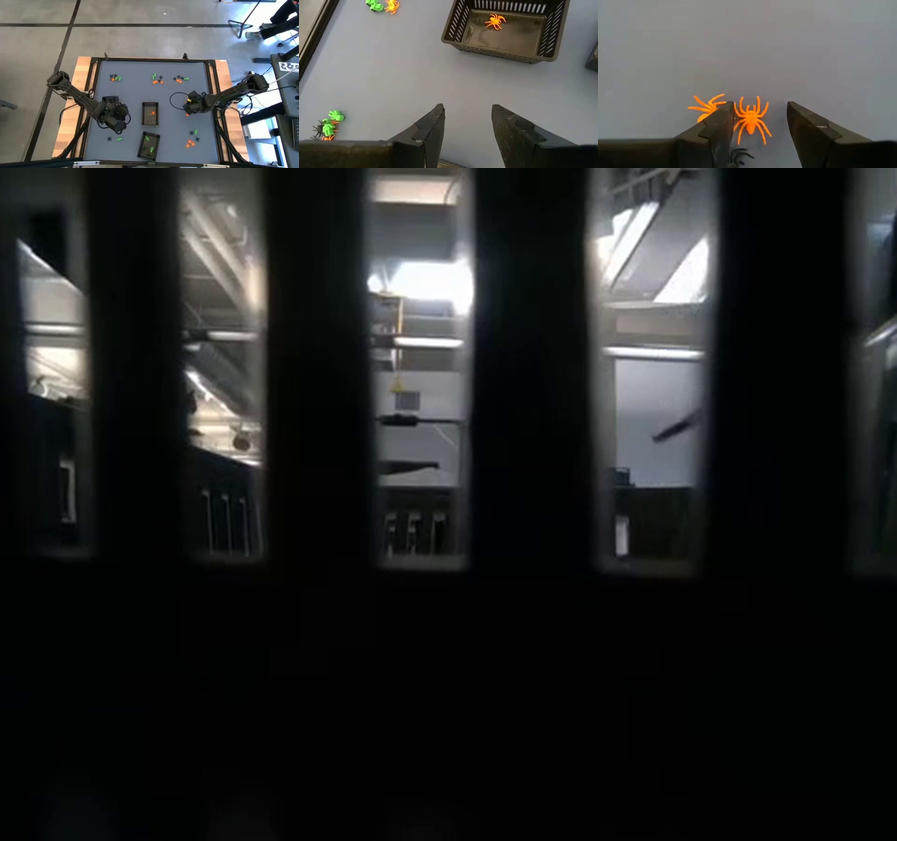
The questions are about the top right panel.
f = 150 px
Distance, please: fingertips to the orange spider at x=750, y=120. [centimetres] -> approximately 1.2 centimetres
